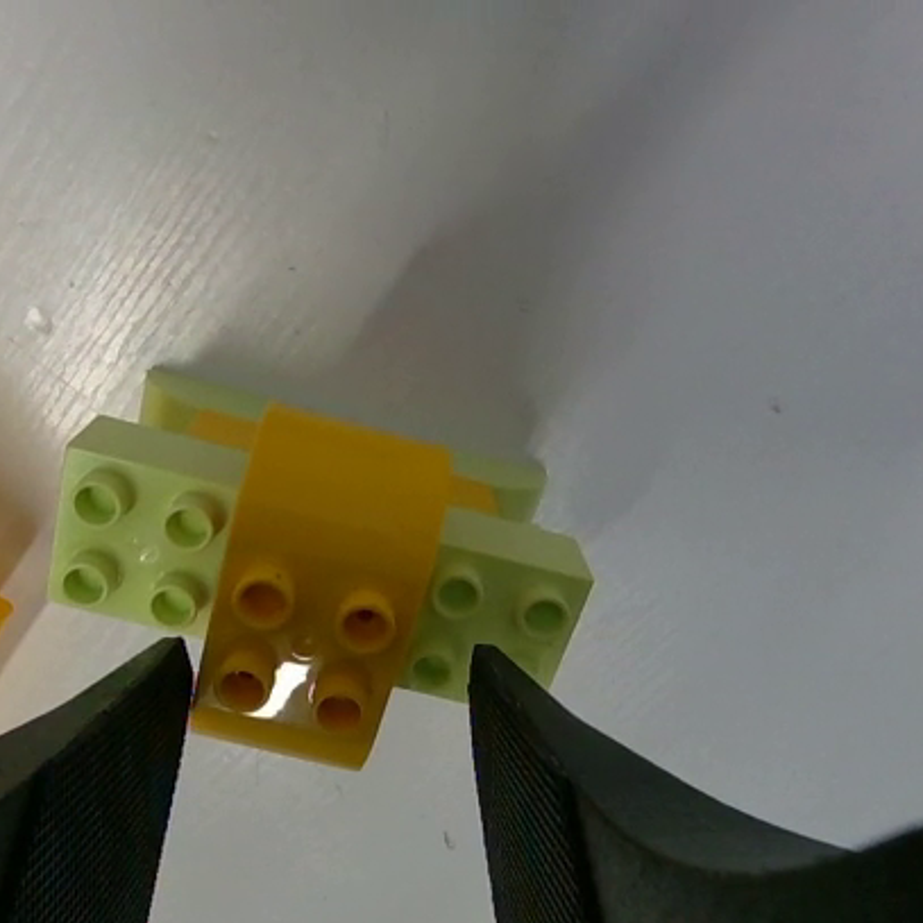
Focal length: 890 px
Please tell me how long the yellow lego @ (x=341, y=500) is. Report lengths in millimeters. around 56 millimeters
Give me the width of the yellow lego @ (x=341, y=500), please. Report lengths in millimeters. around 30 millimeters
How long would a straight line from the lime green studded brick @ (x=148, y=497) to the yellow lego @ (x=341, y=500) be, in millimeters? around 37 millimeters
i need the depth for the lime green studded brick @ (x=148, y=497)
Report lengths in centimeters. around 15 centimeters
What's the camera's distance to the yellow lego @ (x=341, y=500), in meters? around 0.13 meters
